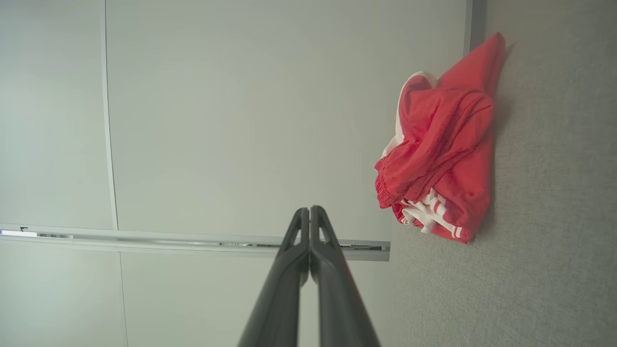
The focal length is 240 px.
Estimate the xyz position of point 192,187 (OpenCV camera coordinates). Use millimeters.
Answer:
(-352, -14, 712)

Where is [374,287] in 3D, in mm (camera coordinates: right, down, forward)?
(213, 313, 774)

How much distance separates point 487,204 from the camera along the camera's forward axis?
23.3 centimetres

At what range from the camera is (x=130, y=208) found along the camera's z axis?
72.3 cm

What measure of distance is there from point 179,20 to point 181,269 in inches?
28.67

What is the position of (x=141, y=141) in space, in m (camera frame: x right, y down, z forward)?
(-0.494, -0.149, 0.693)

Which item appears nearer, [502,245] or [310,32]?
[502,245]

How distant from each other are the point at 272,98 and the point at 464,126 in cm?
54.6

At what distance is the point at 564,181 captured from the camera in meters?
0.170

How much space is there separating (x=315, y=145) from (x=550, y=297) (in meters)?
0.586

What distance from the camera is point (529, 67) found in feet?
0.696

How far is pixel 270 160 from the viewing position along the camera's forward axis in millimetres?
702

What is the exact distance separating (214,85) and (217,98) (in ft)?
0.118

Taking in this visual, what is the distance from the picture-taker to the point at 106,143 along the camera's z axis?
69.5 centimetres

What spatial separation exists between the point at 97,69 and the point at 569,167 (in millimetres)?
1002

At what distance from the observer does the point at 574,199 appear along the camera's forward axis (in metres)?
0.160

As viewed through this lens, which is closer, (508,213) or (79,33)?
(508,213)

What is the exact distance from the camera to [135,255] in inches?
29.32

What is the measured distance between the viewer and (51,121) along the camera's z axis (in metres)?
0.690

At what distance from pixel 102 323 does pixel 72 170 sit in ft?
1.734
